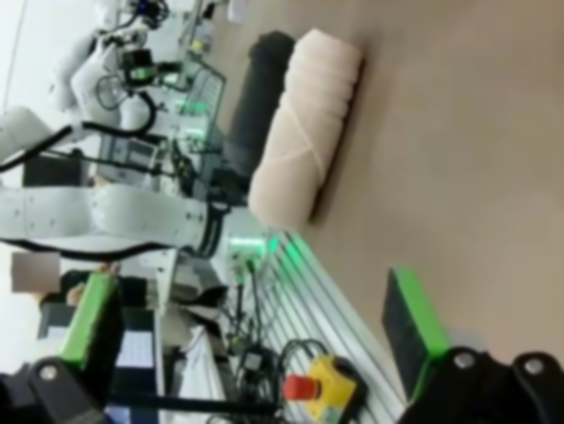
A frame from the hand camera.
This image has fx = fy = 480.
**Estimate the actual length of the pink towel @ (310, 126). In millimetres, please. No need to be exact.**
217

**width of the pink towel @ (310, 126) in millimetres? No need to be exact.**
78

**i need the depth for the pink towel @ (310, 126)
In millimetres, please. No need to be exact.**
498

